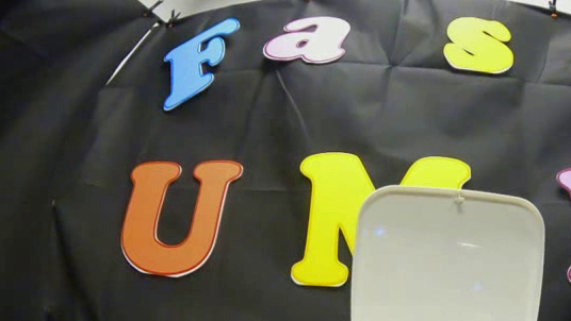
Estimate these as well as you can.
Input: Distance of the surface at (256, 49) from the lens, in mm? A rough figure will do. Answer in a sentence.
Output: Its depth is about 921 millimetres.
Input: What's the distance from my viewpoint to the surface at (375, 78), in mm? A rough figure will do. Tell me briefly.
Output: Roughly 801 millimetres.
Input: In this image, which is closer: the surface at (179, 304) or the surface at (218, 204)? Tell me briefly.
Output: Should be the surface at (179, 304).
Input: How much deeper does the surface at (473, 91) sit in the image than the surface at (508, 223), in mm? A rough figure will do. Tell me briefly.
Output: 463 millimetres.
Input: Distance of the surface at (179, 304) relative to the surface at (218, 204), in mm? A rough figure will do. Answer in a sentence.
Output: I get 240 millimetres.
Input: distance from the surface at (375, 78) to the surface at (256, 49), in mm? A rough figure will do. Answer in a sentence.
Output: The distance is about 353 millimetres.
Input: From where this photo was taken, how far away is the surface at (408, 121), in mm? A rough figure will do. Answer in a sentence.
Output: It's about 721 millimetres away.
